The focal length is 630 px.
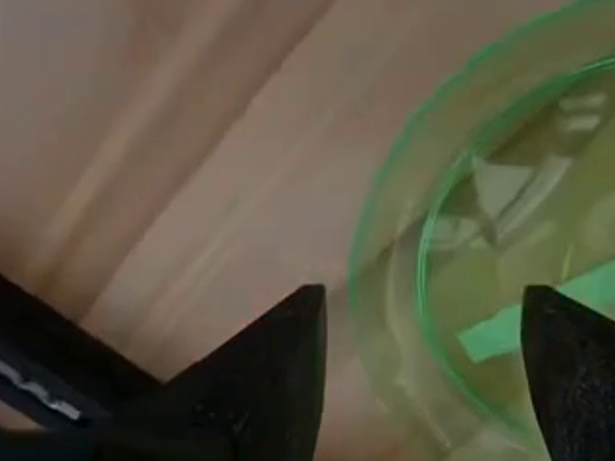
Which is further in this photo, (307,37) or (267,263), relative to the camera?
(267,263)

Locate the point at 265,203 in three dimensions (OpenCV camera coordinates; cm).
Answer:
(-1.1, -0.7, 17.0)

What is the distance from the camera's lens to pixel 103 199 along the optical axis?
7.01 inches

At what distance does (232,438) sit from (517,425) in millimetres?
148

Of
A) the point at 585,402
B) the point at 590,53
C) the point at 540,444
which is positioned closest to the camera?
the point at 585,402

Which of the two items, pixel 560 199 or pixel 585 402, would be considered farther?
pixel 560 199

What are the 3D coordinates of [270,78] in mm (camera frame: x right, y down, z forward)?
(-9, -38, 156)

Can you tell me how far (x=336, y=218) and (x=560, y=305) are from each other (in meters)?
0.083

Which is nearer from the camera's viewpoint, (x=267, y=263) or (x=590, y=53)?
(x=590, y=53)

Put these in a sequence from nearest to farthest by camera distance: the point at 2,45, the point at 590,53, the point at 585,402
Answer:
the point at 585,402 → the point at 590,53 → the point at 2,45

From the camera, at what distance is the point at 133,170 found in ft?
0.567

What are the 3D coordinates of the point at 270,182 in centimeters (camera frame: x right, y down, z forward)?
(-0.9, -1.3, 16.7)

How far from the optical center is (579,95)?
0.472 feet

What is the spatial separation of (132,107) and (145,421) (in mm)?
117

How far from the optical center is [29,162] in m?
0.177

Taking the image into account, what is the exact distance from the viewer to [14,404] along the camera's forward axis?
192 millimetres

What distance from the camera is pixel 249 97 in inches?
6.25

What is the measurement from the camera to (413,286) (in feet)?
0.565

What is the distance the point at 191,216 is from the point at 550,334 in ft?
0.364

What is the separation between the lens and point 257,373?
73mm

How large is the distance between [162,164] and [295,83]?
0.043m

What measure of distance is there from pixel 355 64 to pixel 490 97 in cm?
3.4

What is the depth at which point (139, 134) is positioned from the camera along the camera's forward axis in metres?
0.168
